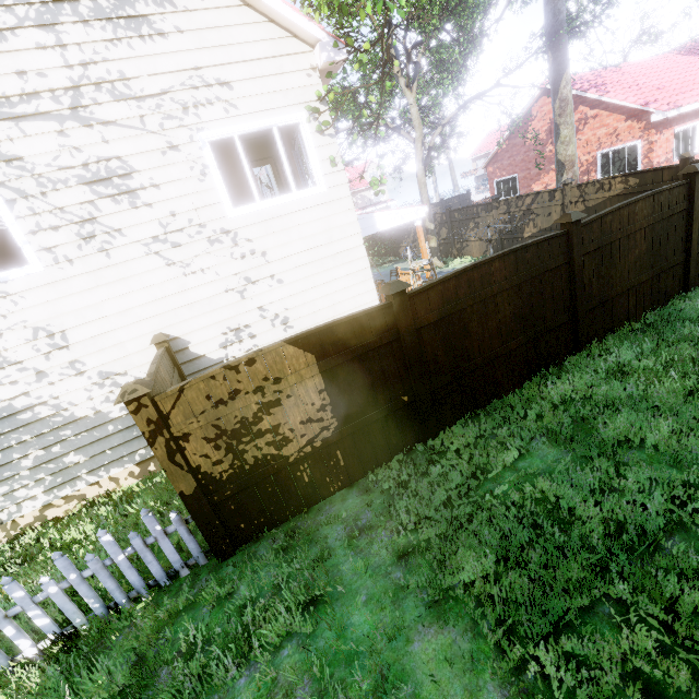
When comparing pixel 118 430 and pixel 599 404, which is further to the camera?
pixel 118 430

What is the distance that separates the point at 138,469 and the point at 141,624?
11.5ft

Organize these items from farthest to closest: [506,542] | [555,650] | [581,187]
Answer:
[581,187], [506,542], [555,650]

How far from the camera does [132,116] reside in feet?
18.2

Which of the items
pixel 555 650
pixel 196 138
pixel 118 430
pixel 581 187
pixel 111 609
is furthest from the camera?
pixel 581 187

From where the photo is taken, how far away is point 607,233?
6.07 meters

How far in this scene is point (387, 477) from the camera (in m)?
4.99

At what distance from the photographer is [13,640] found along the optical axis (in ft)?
12.5

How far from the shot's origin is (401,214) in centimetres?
997

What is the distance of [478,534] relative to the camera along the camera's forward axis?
3773 mm

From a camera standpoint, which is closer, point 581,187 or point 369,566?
point 369,566

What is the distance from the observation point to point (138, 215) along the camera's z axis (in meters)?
5.88

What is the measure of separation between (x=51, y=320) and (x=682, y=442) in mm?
9086

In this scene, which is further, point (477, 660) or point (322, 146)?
point (322, 146)

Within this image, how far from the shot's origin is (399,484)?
482 centimetres

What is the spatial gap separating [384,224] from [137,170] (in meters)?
6.12

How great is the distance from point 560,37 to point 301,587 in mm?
18752

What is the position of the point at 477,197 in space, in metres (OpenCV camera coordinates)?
(18.04, -21.42, 49.12)

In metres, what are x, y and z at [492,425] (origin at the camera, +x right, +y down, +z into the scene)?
(2.18, 1.16, 5.35)

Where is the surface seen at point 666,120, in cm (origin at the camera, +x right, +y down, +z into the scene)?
(1445, -1042, 1592)

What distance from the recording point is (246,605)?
3.83 m

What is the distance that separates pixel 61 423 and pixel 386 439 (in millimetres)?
5640

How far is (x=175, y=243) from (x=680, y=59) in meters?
30.3
